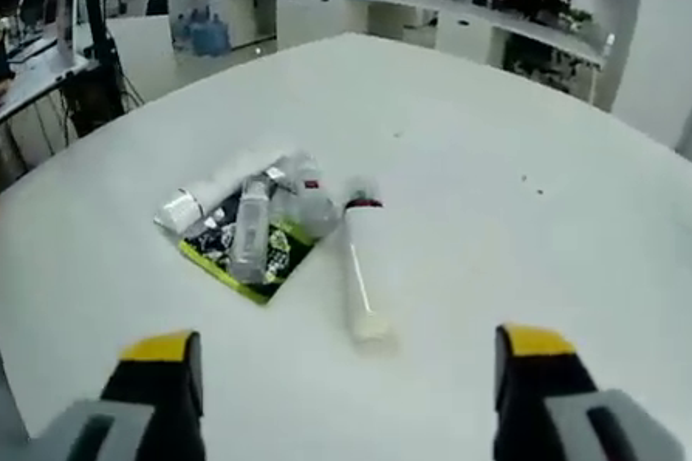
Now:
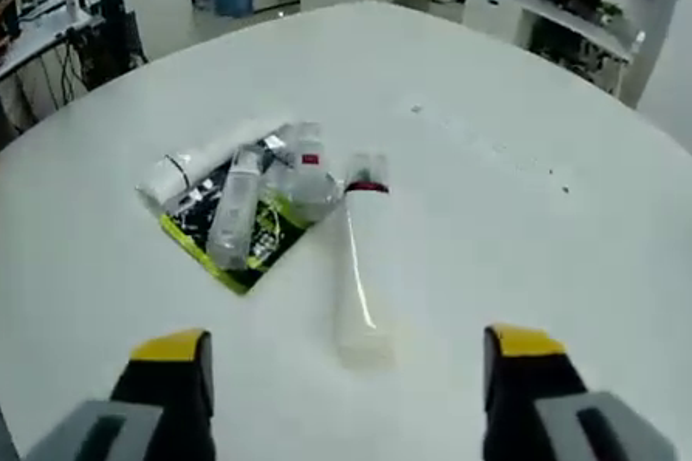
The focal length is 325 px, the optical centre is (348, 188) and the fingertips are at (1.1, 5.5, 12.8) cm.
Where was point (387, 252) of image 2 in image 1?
[387, 256]
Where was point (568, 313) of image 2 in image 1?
[563, 300]
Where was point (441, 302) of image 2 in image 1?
[440, 297]
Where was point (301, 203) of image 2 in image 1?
[306, 223]
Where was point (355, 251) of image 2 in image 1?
[356, 259]
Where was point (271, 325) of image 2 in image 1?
[290, 329]
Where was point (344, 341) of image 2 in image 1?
[356, 335]
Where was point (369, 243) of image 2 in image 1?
[369, 251]
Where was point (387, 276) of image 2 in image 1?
[388, 278]
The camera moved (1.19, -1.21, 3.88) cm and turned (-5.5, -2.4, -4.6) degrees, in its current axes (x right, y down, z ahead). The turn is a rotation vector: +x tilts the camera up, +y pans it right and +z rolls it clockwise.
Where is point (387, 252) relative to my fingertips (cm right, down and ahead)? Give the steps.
Match in image 1: (387, 256)
Lens distortion: small
Corrected for the turn = (387, 256) rotated by (5.5, 2.4, 4.6) degrees = (396, 228)
Shift in y = 228 - 252 = -24 px
Pixels from centre = 228 - 188 = 40 px
Depth = (focal length * move down - pixels from centre * move ahead) / shift = (325 * (-1.21) - 40 * 3.88) / (-24) = (-393.25 - 155.2) / (-24) = -548.45 / (-24) = 22.9 cm
Right of the camera = (x - centre x) * depth / focal length = (387 - 348) * 22.9 / 325 = 2.7 cm
Down from the camera = (y - centre y) * depth / focal length = (252 - 188) * 22.9 / 325 = 4.5 cm
Offset = (right, down, depth) - fingertips = (2.7, 4.5, 22.9) - (1.1, 5.5, 12.8) = (1.6, -1.0, 10.1) cm
Between the fingers? no
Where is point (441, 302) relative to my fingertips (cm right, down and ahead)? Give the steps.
Match in image 1: (440, 297)
Lens distortion: small
Corrected for the turn = (440, 297) rotated by (5.5, 2.4, 4.6) degrees = (444, 272)
Shift in y = 272 - 302 = -30 px
Pixels from centre = 272 - 188 = 84 px
Depth = (focal length * move down - pixels from centre * move ahead) / shift = (325 * (-1.21) - 84 * 3.88) / (-30) = (-393.25 - 325.92) / (-30) = -719.17 / (-30) = 24.0 cm
Right of the camera ≈ 7.4 cm
Down from the camera ≈ 9.1 cm
Offset = (right, down, depth) - fingertips = (7.4, 9.1, 24.0) - (1.1, 5.5, 12.8) = (6.3, 3.6, 11.2) cm
Between the fingers? no
